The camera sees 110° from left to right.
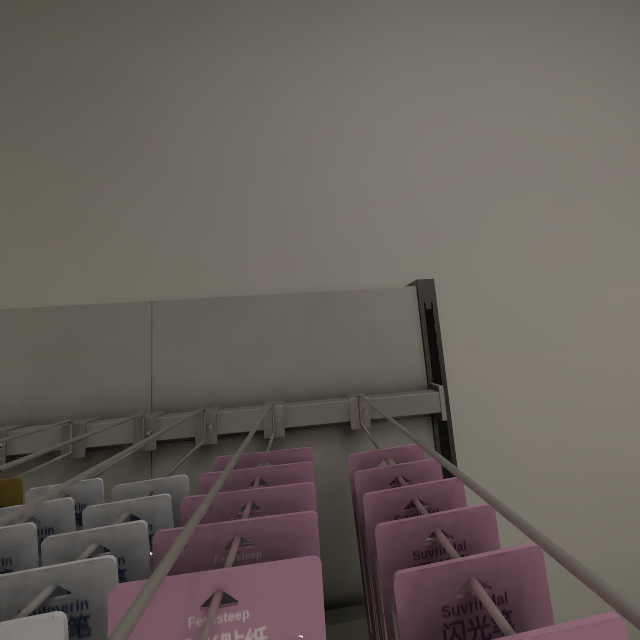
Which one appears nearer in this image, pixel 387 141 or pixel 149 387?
pixel 149 387

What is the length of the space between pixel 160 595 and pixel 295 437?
0.782ft

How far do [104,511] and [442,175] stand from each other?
703 millimetres

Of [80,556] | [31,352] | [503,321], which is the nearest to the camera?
[80,556]

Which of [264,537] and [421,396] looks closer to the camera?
[264,537]

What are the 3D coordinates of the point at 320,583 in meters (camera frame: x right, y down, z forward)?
(0.000, 0.131, 0.111)

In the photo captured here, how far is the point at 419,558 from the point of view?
13.1 centimetres

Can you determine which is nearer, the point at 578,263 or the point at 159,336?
the point at 159,336

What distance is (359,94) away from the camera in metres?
0.496

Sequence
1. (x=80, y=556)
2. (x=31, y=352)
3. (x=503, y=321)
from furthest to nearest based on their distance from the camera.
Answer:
(x=503, y=321) > (x=31, y=352) > (x=80, y=556)

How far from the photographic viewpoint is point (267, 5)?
19.82 inches

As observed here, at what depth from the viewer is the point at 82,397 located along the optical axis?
1.059 ft

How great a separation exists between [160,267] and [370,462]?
475 millimetres

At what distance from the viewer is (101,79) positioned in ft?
1.505

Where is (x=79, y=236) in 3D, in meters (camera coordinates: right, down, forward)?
(-0.454, -0.158, 0.424)

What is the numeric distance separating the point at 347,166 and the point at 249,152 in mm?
206

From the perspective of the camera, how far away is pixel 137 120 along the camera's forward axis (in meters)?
0.455

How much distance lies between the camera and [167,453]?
1.059ft

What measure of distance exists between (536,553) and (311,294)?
1.045 feet

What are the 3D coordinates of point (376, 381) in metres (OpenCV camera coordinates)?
(0.089, 0.097, 0.354)

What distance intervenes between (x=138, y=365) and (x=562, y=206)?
888 mm

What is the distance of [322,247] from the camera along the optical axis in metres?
0.454

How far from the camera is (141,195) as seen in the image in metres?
0.440
